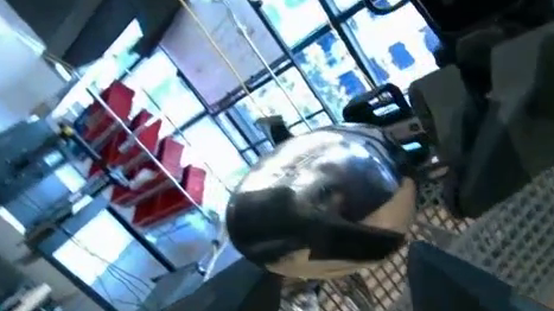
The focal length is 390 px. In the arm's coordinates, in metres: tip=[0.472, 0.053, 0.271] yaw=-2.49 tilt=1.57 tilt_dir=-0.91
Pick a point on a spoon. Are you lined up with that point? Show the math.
Spoon: pixel (320, 205)
Going straight down, the gripper lands at: (347, 258)
Error right in the picture ≈ 0.006 m (measured parallel to the ground, though from here the point appears left of the landing spot)
Error up in the picture ≈ -0.015 m (measured parallel to the ground, though from here the point appears above the landing spot)
Picture right, in the arm's axes = (cos(yaw), sin(yaw)) = (cos(-2.49), sin(-2.49)) = (-0.795, -0.606)
Picture up, in the arm's axes = (-sin(yaw), cos(yaw)) = (0.606, -0.795)
Move = error right × picture right + error up × picture up = 0.006 × (-0.795, -0.606) + (-0.015) × (0.606, -0.795) = (-0.014, 0.008) m
New position = tip + move = (0.472, 0.053) + (-0.014, 0.008) = (0.458, 0.061) m
Length of the move = √((-0.014)² + 0.008²) = 0.016 m
Lined up (within 0.02 m)? 0.016 < 0.02, so yes
